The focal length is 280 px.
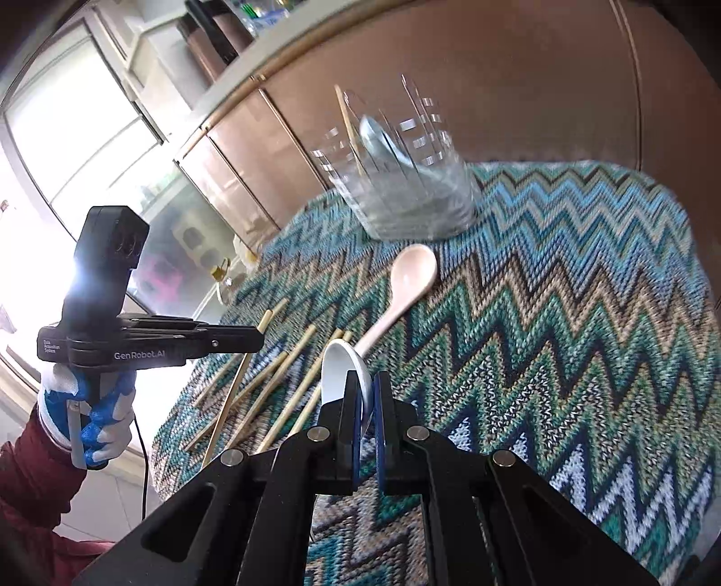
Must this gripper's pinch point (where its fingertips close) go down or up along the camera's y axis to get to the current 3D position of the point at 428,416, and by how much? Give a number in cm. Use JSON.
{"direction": "down", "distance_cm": 3.8}

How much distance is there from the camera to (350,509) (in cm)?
15.5

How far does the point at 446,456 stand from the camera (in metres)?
0.067

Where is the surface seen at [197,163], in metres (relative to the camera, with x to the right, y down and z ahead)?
(-0.497, -0.421, 0.622)

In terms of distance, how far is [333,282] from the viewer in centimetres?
31.7

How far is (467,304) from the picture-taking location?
0.715 ft

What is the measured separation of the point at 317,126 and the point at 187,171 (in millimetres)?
578

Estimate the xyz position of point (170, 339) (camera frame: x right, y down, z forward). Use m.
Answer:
(-0.114, 0.018, 0.131)

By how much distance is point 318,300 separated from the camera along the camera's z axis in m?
0.309

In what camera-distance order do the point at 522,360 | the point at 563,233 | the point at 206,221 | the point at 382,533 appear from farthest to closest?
the point at 206,221 > the point at 563,233 > the point at 522,360 > the point at 382,533

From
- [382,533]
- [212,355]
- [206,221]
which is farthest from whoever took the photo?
[206,221]

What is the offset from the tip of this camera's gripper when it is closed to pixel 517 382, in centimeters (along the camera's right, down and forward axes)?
(9.9, 1.4, 3.2)

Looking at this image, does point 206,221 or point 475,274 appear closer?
point 475,274

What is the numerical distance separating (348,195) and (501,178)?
0.196 m

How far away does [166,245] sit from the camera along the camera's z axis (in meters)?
1.710

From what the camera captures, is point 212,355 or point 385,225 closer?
point 385,225

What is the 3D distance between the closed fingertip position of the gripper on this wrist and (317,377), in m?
0.124

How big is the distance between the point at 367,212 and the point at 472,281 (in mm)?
138

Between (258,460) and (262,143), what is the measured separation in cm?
59.9

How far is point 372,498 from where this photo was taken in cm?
15.5

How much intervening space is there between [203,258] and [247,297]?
6.591 ft

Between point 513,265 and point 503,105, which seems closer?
point 513,265

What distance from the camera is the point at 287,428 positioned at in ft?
0.721

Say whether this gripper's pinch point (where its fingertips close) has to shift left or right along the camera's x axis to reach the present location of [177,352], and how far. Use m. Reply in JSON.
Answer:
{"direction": "left", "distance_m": 0.111}

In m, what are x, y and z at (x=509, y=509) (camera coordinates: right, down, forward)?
(0.033, 0.047, 0.045)

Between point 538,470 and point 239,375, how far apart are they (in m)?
0.296

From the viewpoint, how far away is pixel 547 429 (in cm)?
13.3
